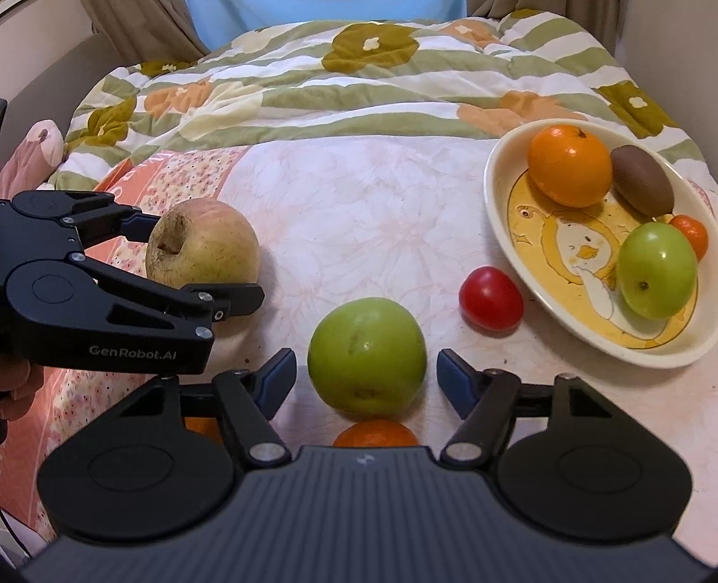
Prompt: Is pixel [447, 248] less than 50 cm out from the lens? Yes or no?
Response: Yes.

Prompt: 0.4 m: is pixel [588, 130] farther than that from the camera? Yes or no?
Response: No.

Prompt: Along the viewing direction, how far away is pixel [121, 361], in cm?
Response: 9.1 cm.

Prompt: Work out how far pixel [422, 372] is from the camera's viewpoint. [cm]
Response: 13.9 cm.

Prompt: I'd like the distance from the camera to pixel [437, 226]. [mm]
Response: 212 mm.

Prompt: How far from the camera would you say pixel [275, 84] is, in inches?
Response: 28.3 in.

